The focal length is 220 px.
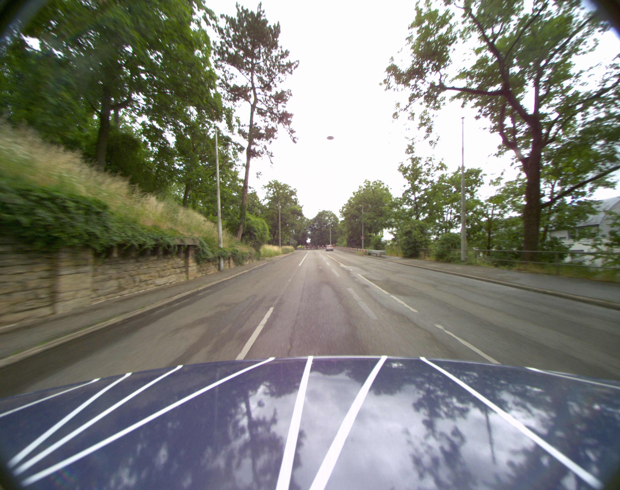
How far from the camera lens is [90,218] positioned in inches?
212

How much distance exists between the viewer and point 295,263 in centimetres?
2073

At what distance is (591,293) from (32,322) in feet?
45.8

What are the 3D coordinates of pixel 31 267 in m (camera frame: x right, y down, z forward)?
(-5.86, 0.42, 4.56)

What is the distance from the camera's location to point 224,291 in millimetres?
8564

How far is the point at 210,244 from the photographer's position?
1158 centimetres

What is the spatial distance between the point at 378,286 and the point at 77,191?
10.5 m

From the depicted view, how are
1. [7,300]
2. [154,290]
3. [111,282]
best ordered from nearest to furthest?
[7,300], [111,282], [154,290]

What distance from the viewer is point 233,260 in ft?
50.4

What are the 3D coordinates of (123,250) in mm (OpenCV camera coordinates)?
(-5757, 99, 6675)

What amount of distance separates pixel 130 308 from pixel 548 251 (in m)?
23.3

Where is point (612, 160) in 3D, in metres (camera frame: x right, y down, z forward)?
(10.45, -3.01, 7.56)

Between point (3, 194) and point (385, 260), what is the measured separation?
21.4m

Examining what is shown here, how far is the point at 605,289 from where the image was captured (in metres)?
6.48

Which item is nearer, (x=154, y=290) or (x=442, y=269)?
(x=154, y=290)

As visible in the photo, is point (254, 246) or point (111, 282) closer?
point (111, 282)

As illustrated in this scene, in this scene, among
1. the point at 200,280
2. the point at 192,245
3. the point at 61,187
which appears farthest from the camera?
the point at 200,280

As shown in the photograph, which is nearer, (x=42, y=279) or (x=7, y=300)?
(x=7, y=300)

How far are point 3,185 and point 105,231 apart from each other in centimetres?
180

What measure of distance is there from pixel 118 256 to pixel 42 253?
1796 mm

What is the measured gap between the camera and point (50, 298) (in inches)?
189

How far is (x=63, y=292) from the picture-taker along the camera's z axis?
498cm

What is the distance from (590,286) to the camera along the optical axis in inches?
274
